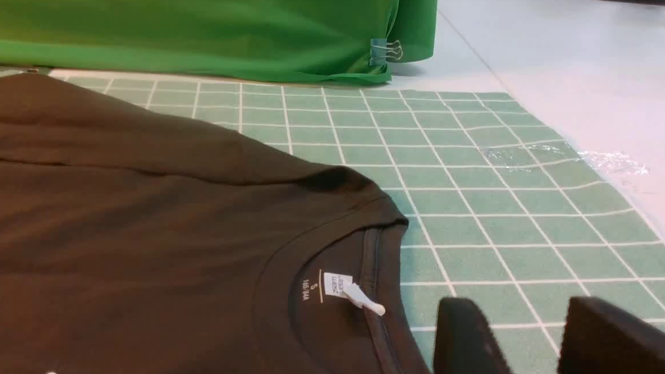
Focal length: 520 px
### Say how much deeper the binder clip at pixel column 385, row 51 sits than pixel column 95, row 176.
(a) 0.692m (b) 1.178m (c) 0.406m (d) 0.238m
d

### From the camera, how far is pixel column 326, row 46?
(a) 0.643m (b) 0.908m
a

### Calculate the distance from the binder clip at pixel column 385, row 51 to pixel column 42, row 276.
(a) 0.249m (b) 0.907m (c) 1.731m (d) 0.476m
d

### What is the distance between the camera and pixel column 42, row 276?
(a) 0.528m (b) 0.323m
b

